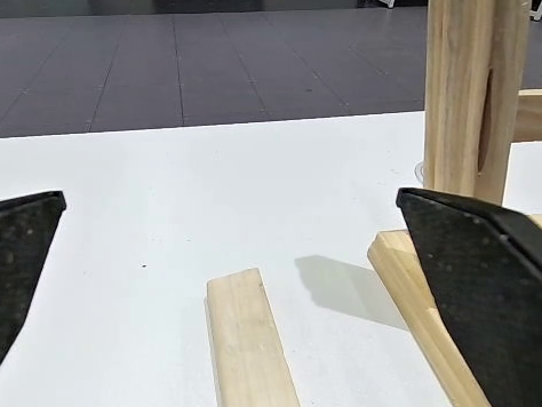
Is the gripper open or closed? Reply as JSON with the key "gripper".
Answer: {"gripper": "open"}
distance camera the spot at pixel <242, 208>
I need it in centimeters. Return JSON.
Answer: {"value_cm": 32.8}
What's farther from the viewpoint: the spot at pixel <432, 0> or the loose leg at <248, 354>? Return JSON.
Answer: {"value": "loose leg at <248, 354>"}
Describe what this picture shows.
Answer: Two black gripper fingers reach over a white table holding pale wooden pieces, including an upright post on the right, with a dark tiled floor beyond.
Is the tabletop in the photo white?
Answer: Yes, the tabletop is white.
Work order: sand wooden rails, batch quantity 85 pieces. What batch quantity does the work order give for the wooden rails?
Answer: The batch quantity is 85 pieces.
